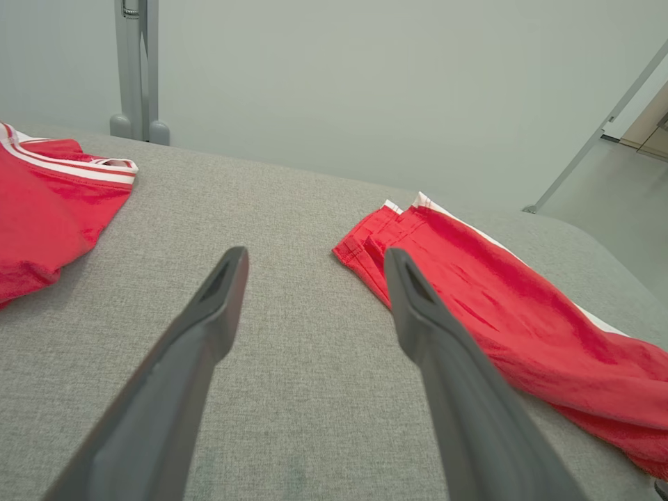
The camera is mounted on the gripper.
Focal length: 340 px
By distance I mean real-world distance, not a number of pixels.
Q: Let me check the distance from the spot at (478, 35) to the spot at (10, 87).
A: 85.2 centimeters
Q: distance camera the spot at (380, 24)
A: 57.7 centimeters
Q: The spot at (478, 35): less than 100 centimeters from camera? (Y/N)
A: Y
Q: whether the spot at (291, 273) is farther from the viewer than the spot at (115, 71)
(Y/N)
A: N
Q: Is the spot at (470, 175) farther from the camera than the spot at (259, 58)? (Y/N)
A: Y
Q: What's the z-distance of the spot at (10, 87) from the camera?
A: 53.3 centimeters
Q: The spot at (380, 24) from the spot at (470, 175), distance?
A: 40.2 centimeters
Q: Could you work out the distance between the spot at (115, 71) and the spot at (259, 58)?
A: 25.6 centimeters
